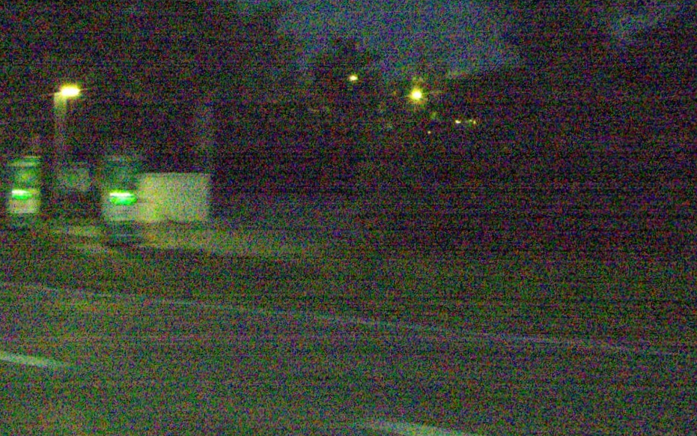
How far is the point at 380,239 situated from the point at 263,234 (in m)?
8.53

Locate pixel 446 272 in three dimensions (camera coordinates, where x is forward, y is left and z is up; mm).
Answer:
(11198, -1419, -761)

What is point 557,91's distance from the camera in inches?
504

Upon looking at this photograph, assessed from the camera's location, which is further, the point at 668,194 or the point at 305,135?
the point at 305,135

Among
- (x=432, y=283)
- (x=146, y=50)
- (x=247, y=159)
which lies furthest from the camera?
(x=247, y=159)

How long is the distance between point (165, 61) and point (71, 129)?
4770mm

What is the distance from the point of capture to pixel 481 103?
13.9 meters

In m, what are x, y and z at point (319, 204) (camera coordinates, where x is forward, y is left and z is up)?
(37.14, 1.54, 0.64)

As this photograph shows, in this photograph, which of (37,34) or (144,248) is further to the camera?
(37,34)

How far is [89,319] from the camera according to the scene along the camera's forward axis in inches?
330

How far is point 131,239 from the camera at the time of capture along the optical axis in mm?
16351

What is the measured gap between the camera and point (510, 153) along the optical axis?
1300 cm

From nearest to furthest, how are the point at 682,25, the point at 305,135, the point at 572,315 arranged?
the point at 572,315 < the point at 682,25 < the point at 305,135

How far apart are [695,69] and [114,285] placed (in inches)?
917

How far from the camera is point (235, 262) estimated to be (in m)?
13.8

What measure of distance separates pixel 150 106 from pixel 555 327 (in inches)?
908

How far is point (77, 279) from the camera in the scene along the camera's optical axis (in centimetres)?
1151

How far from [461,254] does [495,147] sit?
7.06 feet

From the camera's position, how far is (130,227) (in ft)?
53.6

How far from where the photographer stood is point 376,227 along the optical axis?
45.8 feet

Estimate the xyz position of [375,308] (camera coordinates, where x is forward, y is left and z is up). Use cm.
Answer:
(954, -31, -110)

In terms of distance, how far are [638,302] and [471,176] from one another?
13.1ft

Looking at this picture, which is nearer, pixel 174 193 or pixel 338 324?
pixel 338 324
